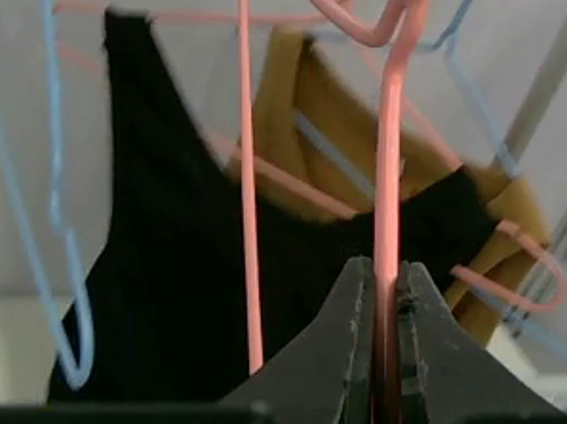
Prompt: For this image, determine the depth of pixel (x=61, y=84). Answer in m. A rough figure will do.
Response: approx. 0.64 m

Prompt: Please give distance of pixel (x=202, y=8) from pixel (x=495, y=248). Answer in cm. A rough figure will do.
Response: approx. 33 cm

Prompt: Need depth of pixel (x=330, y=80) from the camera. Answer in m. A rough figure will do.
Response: approx. 0.58 m

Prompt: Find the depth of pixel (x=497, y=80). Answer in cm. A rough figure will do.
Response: approx. 80 cm

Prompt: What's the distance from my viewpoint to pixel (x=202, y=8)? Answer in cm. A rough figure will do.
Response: approx. 64 cm

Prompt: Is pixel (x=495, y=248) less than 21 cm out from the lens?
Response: no

